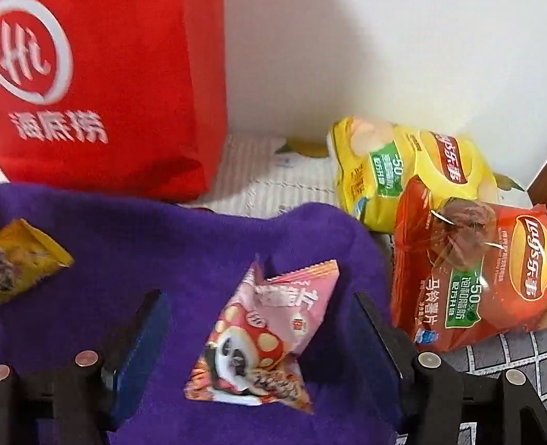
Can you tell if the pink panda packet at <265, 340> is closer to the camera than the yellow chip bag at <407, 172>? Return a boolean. True
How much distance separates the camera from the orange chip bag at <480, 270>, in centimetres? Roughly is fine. 18 centimetres
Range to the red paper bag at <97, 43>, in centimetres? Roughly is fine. 13 centimetres
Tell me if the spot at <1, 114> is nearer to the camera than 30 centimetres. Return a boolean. True
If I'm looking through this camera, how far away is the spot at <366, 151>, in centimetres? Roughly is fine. 24 centimetres
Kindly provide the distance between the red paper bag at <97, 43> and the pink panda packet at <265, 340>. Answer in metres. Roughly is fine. 0.18 metres
